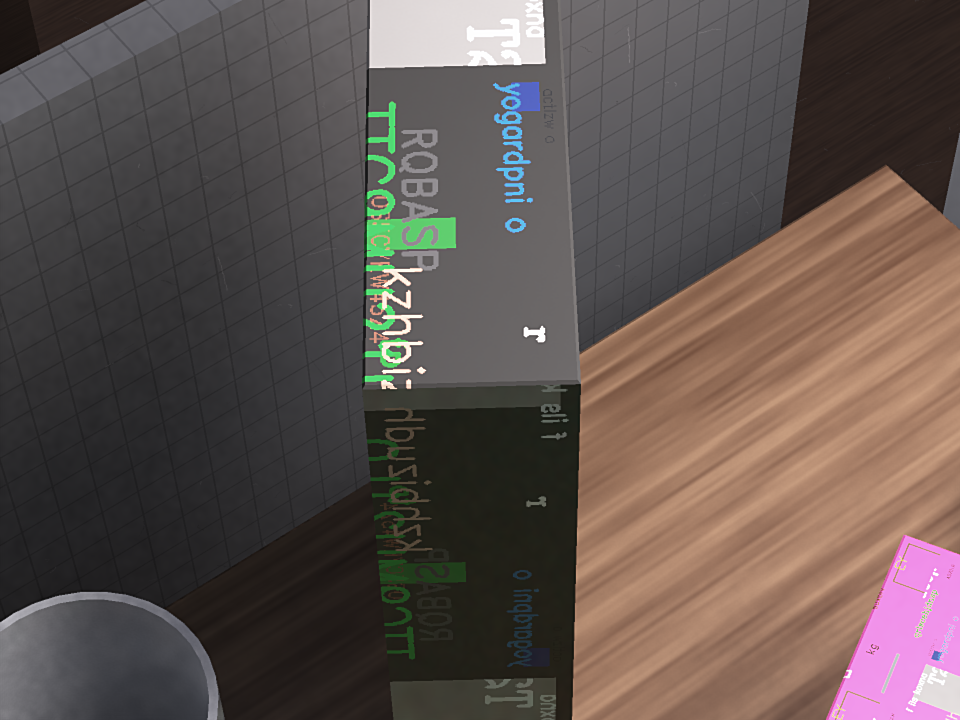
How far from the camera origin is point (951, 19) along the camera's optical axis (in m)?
2.307

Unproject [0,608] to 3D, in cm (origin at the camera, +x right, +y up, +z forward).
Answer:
(-19.4, -10.1, 98.0)

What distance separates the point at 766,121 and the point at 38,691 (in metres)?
0.449

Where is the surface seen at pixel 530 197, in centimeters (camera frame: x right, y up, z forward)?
(1.3, 4.3, 63.7)

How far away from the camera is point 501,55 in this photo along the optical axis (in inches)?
26.33

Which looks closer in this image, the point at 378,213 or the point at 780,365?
the point at 378,213

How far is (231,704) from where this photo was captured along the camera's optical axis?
35.30 inches

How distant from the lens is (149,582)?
3.401ft

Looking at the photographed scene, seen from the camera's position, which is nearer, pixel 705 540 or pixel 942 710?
pixel 942 710

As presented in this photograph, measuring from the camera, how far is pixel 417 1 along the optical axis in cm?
68.2

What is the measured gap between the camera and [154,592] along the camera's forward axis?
104.4 centimetres

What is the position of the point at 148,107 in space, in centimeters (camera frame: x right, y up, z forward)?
(-11.4, 8.7, 83.5)

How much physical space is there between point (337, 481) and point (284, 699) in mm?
195

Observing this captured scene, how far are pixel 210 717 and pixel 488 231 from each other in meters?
0.226

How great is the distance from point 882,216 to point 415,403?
1.548 ft

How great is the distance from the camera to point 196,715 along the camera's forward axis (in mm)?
843

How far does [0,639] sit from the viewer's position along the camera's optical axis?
2.624 ft

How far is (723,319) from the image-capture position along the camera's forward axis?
1001 millimetres

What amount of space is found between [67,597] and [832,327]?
35.4cm

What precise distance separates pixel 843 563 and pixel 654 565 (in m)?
0.072

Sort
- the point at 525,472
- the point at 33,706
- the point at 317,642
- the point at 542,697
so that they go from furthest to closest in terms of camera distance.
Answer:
the point at 317,642, the point at 33,706, the point at 542,697, the point at 525,472

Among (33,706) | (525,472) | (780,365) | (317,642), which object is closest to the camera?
(525,472)
